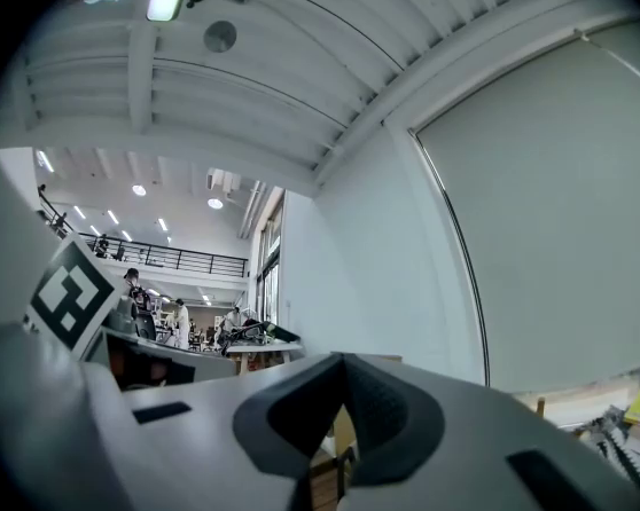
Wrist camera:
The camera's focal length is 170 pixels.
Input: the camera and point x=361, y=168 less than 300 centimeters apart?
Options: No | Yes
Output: Yes
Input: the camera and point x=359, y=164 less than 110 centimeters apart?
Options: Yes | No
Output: No
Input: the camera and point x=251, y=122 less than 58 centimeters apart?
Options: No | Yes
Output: No
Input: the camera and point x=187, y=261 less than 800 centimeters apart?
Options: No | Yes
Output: Yes
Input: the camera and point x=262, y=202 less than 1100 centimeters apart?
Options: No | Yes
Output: Yes
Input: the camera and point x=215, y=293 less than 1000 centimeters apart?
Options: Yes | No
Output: Yes
